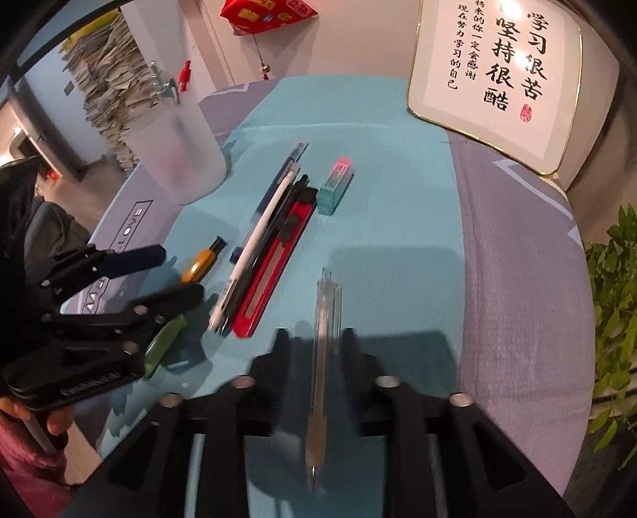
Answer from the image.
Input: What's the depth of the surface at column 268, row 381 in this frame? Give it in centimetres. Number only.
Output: 7.9
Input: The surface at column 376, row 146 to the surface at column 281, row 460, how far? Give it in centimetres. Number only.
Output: 26.3
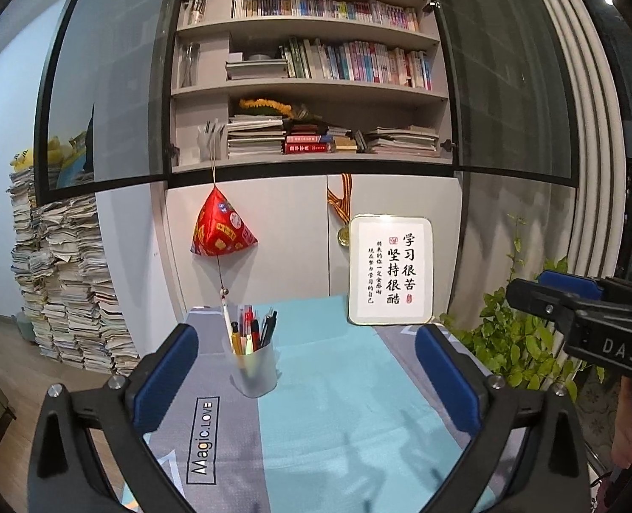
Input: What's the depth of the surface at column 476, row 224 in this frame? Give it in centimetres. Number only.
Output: 91.9
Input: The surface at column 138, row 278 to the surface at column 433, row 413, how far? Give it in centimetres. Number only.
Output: 88.6
